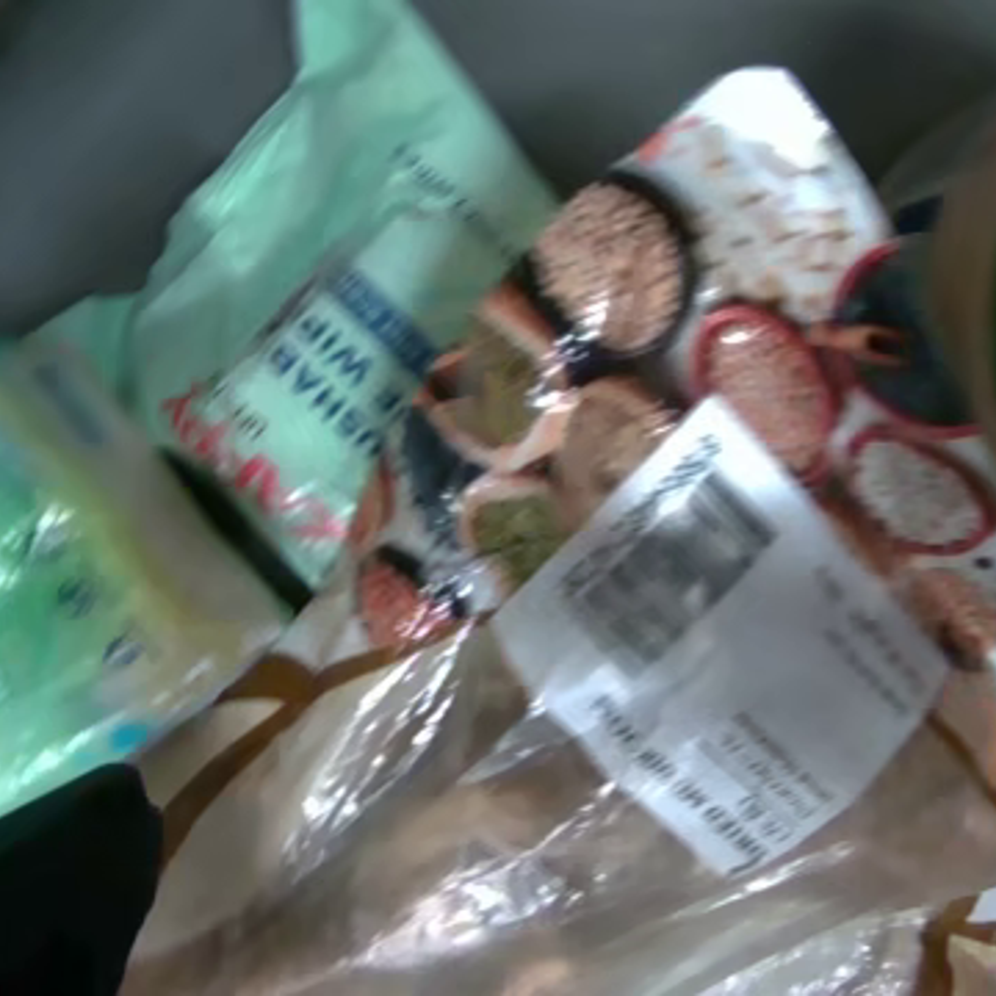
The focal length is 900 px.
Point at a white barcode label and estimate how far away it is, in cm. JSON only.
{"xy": [729, 659], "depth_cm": 10.6}
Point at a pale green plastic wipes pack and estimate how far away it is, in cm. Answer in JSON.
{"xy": [372, 208], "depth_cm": 12.2}
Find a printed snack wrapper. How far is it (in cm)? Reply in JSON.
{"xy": [759, 723], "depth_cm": 10.8}
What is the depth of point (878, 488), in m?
0.105
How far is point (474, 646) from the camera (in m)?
0.110
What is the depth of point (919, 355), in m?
0.097
